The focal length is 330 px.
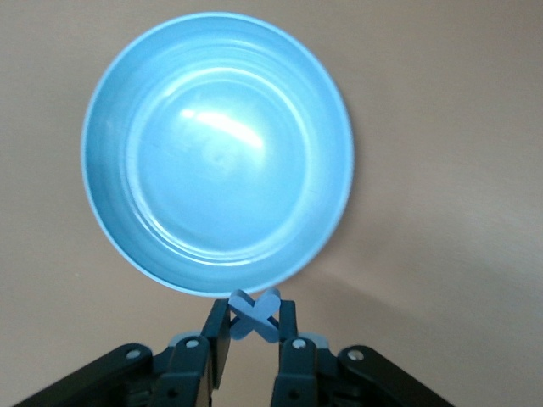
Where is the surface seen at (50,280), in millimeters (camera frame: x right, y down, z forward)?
(-201, 66, 292)

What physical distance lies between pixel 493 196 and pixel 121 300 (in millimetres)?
303

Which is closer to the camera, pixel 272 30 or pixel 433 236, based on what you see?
pixel 272 30

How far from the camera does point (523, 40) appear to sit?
0.21 m

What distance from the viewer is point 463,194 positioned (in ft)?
0.76

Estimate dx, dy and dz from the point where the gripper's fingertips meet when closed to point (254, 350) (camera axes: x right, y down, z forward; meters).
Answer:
(-0.005, 0.055, 0.104)

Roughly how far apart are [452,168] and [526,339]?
0.441 feet

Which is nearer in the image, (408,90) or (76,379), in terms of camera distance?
(76,379)

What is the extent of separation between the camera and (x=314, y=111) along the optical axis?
230 millimetres

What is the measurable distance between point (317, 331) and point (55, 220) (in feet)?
0.80

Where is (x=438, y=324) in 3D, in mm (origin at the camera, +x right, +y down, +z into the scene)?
(122, 87, 243)

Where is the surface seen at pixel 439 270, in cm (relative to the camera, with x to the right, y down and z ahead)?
(12.1, 4.6, 23.8)

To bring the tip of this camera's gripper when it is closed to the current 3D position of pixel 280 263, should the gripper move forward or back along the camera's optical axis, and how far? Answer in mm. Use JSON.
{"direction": "forward", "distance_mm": 74}

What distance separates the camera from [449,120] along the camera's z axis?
22.7 cm

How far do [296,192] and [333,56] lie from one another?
0.333ft

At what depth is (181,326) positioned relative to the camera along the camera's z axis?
27.6 centimetres

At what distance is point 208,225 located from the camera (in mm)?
258

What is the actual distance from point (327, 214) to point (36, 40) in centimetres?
27.7

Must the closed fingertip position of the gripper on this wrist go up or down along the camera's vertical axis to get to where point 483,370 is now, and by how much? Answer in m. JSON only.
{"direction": "down", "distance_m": 0.059}

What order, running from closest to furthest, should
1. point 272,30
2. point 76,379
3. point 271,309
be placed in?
point 76,379 < point 271,309 < point 272,30

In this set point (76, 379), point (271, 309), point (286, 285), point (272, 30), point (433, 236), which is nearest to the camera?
point (76, 379)

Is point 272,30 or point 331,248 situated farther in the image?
point 331,248

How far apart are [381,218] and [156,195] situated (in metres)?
0.17

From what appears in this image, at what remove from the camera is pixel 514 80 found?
0.22 metres

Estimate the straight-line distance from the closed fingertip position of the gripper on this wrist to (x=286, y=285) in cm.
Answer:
9.6

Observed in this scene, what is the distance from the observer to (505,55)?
21.7cm

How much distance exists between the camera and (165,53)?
24.0 cm
